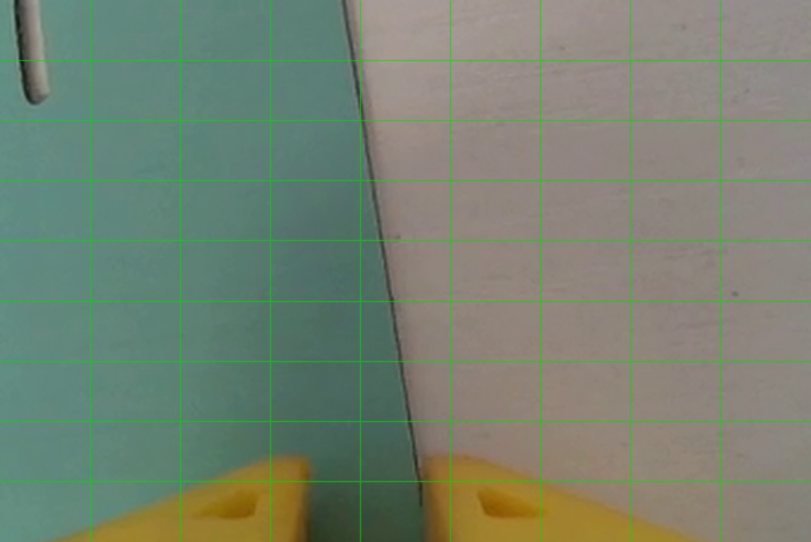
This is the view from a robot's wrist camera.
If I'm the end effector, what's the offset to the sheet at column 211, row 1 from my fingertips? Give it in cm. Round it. 2 left, 4 up, 2 forward
